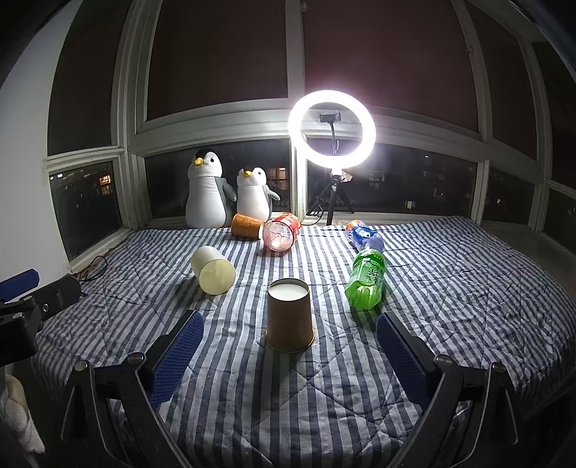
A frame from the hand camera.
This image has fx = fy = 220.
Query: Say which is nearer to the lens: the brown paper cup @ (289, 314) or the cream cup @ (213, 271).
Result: Looks like the brown paper cup.
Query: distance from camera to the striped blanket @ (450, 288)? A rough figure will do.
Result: About 39 centimeters.
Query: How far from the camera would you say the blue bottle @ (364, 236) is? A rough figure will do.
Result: Depth: 52 centimeters.
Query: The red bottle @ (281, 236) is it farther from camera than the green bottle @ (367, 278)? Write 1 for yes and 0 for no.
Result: 1
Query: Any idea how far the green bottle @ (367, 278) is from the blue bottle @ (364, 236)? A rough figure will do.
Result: My estimate is 19 centimeters.
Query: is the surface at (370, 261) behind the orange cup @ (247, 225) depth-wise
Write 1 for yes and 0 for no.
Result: 0
